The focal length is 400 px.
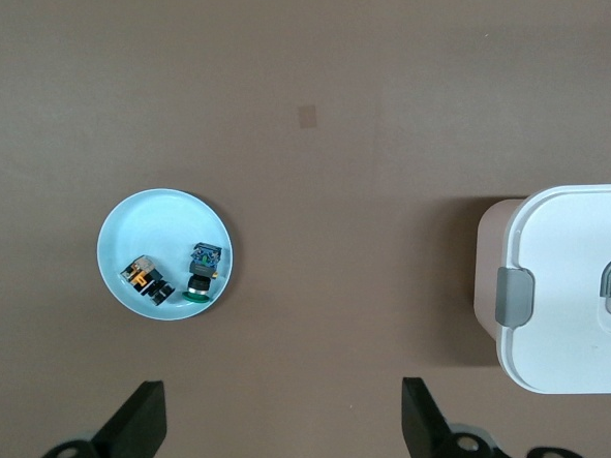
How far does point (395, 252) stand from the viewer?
0.568 m

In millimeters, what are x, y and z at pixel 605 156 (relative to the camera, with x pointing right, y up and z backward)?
(421, 102, -552)

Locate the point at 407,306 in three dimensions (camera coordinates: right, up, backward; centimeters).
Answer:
(14.9, -11.3, -57.9)

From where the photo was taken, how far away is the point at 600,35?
0.532m

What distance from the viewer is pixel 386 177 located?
1.820 feet

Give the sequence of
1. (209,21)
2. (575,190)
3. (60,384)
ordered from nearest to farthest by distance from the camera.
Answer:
(575,190)
(209,21)
(60,384)

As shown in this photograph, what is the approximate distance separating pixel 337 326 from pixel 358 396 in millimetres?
116

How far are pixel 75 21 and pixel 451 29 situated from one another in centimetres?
49.3

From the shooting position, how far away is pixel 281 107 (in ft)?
1.776

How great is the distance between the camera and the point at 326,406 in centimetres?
59.8

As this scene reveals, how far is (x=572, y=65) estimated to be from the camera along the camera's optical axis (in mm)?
537

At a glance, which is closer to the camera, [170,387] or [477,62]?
[477,62]

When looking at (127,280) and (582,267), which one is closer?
(582,267)

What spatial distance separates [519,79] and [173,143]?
0.479m

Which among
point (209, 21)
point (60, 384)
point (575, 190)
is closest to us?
point (575, 190)

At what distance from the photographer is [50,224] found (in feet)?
1.837

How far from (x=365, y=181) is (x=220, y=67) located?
0.808 feet

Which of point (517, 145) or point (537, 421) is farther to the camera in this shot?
point (537, 421)

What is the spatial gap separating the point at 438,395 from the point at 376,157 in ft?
1.205

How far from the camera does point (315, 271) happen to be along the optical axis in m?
0.571

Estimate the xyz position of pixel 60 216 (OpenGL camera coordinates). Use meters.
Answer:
(-0.341, 0.017, -0.558)

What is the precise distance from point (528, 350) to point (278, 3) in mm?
516

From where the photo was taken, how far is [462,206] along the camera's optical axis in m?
0.561
